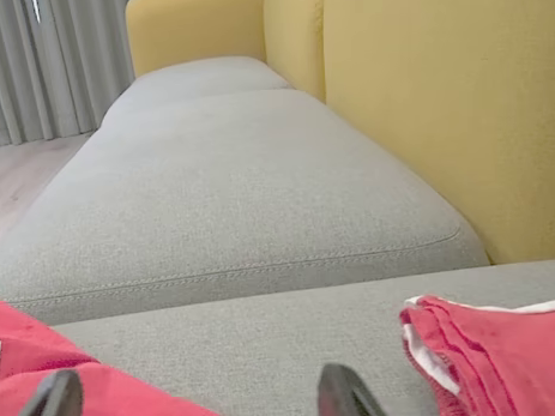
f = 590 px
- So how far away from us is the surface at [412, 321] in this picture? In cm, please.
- In camera coordinates, the surface at [412, 321] has a depth of 26.0 centimeters.
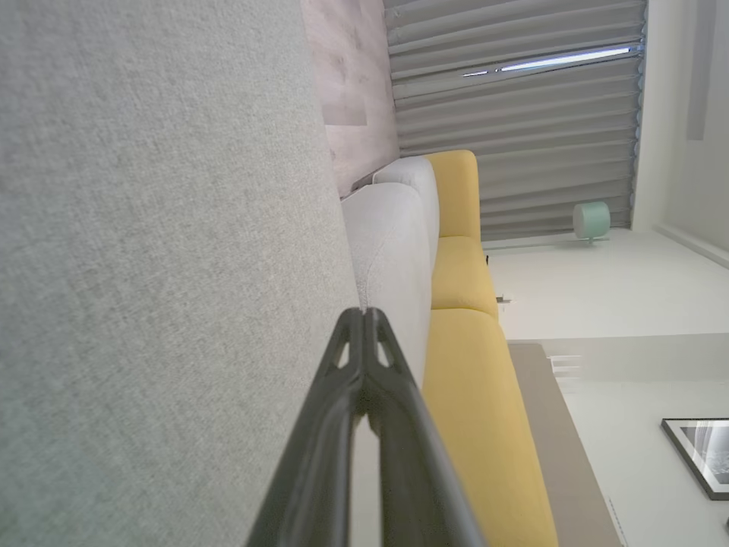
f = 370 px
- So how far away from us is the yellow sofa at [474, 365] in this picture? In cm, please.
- In camera coordinates, the yellow sofa at [474, 365] has a depth of 131.3 centimeters.
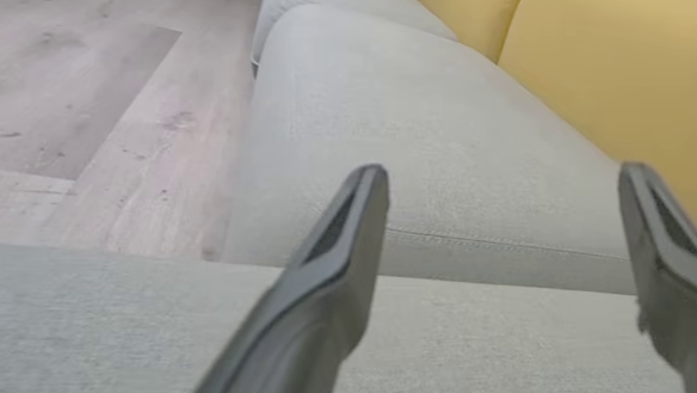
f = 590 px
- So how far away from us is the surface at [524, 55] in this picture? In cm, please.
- In camera coordinates, the surface at [524, 55] has a depth of 141.7 centimeters.
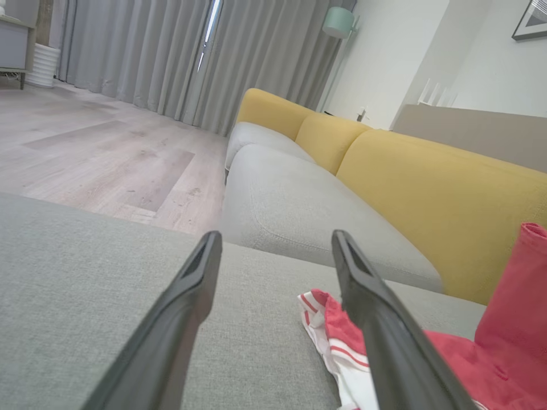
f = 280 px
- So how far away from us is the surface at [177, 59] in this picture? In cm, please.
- In camera coordinates, the surface at [177, 59] has a depth of 322.4 centimeters.
